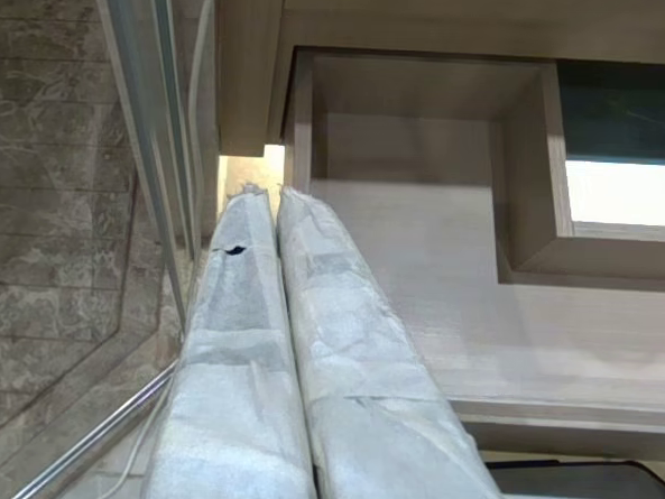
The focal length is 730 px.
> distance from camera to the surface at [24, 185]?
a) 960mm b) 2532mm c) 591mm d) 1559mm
a
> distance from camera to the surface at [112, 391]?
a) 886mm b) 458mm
a
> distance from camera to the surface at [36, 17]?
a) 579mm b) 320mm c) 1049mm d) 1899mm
c
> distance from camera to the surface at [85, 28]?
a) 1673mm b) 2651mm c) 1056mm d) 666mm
c
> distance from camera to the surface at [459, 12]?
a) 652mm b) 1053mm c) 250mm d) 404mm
a
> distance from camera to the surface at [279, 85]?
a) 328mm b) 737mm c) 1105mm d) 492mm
b
